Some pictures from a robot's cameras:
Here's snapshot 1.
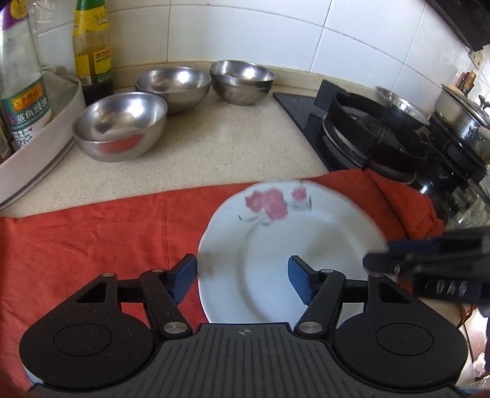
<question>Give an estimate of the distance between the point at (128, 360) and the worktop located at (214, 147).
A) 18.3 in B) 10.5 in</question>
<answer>B) 10.5 in</answer>
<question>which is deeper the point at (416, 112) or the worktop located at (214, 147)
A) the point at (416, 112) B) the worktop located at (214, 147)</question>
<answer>A) the point at (416, 112)</answer>
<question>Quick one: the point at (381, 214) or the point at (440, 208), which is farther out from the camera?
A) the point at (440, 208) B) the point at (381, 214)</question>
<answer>A) the point at (440, 208)</answer>
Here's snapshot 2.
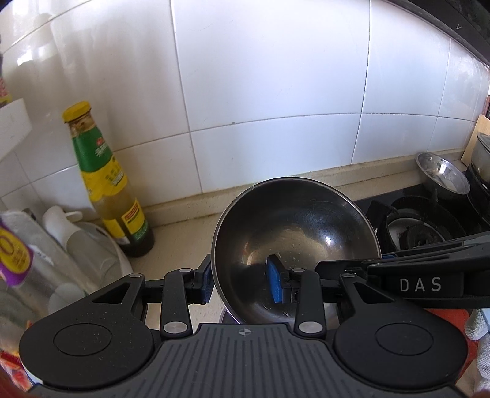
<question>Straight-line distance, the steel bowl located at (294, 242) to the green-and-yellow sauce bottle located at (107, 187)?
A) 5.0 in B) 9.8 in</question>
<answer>B) 9.8 in</answer>
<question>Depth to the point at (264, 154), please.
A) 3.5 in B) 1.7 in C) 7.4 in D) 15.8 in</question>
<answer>D) 15.8 in</answer>
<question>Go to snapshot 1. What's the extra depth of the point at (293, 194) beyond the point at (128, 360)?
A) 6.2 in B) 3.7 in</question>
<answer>A) 6.2 in</answer>
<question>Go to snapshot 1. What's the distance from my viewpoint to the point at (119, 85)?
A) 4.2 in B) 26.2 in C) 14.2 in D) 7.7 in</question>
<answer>C) 14.2 in</answer>
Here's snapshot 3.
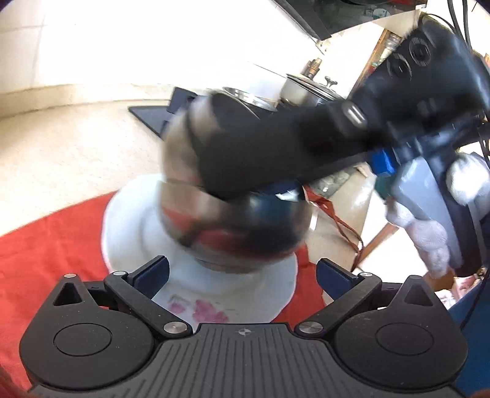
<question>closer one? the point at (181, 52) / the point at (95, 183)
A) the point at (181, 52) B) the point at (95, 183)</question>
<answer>B) the point at (95, 183)</answer>
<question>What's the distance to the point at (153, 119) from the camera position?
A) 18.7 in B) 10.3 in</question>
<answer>A) 18.7 in</answer>
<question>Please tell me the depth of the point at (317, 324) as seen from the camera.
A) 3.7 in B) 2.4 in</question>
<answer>B) 2.4 in</answer>
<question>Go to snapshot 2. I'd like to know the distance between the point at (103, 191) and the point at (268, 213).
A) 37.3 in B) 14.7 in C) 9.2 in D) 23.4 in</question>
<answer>C) 9.2 in</answer>
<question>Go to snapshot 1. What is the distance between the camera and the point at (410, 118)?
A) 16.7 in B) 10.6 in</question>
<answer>A) 16.7 in</answer>
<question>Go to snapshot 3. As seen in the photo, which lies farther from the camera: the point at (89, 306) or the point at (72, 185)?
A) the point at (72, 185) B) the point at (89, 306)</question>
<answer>A) the point at (72, 185)</answer>
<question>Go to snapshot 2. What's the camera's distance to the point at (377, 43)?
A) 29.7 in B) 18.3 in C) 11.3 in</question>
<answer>C) 11.3 in</answer>
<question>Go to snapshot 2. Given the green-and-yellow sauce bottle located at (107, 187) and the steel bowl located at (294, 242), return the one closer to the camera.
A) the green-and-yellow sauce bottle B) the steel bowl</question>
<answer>B) the steel bowl</answer>
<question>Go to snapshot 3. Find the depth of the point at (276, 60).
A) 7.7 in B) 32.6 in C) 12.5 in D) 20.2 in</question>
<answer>B) 32.6 in</answer>
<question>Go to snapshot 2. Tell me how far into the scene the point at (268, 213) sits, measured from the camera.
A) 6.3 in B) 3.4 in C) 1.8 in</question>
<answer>A) 6.3 in</answer>
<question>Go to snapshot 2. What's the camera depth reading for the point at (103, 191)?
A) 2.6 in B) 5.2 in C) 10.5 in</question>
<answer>C) 10.5 in</answer>
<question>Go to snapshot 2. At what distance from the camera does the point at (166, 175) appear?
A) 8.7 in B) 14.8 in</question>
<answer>B) 14.8 in</answer>
